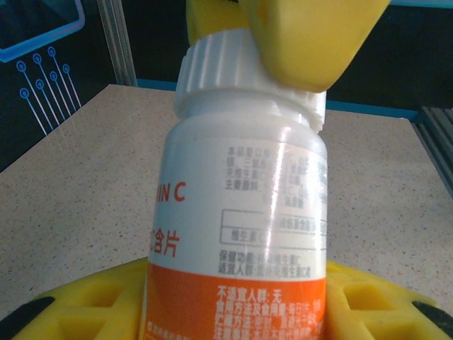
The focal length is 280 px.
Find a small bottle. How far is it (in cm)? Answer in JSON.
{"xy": [236, 269], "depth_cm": 5.0}
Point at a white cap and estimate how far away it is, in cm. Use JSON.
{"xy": [224, 61], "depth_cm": 6.0}
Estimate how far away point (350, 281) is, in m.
0.071
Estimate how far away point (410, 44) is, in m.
0.547
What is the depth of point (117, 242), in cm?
34.8
